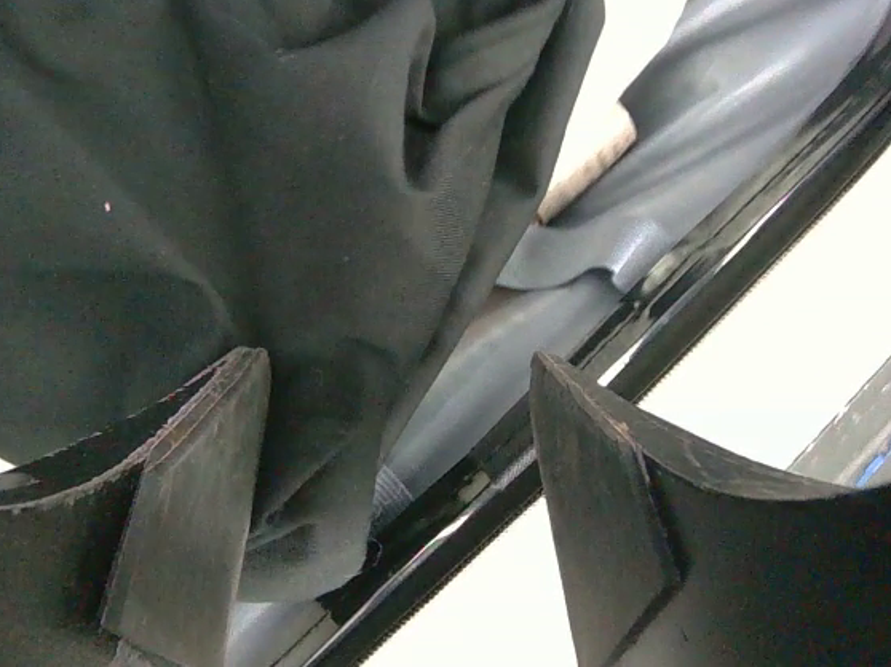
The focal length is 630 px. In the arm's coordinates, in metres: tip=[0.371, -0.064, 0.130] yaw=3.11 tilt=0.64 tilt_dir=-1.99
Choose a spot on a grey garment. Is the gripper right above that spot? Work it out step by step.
Grey garment: pixel (797, 0)
Where the gripper would land: (391, 352)
Offset right in the picture ≈ 0.135 m
Offset up in the picture ≈ 0.089 m
Picture right, in the arm's axes = (cos(yaw), sin(yaw)) = (cos(3.11), sin(3.11)) = (-1.000, 0.032)
Picture up, in the arm's axes = (-sin(yaw), cos(yaw)) = (-0.032, -1.000)
Move = offset right · picture right + offset up · picture up = 0.135 · (-1.000, 0.032) + 0.089 · (-0.032, -1.000) = (-0.138, -0.085) m
Target = tip + move = (0.371, -0.064) + (-0.138, -0.085) = (0.233, -0.149) m
Distance to move = √((-0.138)² + (-0.085)²) = 0.162 m
Lined up (within 0.02 m)? 0.162 ≥ 0.02, so no
